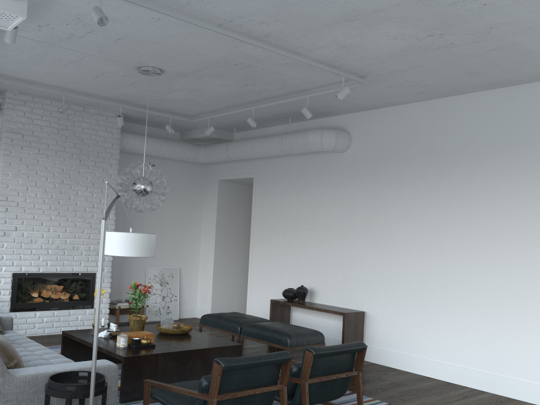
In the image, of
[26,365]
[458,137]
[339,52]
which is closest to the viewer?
[26,365]

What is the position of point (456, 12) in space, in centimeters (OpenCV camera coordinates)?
(138, -140, 417)

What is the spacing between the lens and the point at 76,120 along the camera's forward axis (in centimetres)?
779

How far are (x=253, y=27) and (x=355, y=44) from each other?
939 millimetres

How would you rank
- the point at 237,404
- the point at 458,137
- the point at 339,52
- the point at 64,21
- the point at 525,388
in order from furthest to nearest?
the point at 458,137
the point at 525,388
the point at 339,52
the point at 64,21
the point at 237,404

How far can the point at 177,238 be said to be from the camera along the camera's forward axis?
9581 mm

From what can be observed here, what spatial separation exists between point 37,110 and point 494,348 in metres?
6.32

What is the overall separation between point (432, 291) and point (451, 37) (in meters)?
3.00

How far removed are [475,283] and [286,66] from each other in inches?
121

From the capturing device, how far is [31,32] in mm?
5000

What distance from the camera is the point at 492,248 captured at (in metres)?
5.99

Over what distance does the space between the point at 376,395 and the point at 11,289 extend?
15.7 ft

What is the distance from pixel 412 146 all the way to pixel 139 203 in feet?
11.0

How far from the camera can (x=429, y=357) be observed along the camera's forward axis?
21.1ft

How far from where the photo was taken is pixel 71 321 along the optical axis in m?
7.71

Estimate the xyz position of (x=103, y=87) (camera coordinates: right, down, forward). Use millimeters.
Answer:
(-2060, -1420, 6826)

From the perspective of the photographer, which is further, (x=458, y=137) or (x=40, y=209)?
(x=40, y=209)

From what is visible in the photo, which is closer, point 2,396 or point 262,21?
point 2,396

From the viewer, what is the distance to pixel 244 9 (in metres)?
4.27

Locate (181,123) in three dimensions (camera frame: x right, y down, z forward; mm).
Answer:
(-1407, -1261, 8839)

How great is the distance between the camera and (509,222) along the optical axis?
589cm

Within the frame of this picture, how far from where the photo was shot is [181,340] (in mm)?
5607
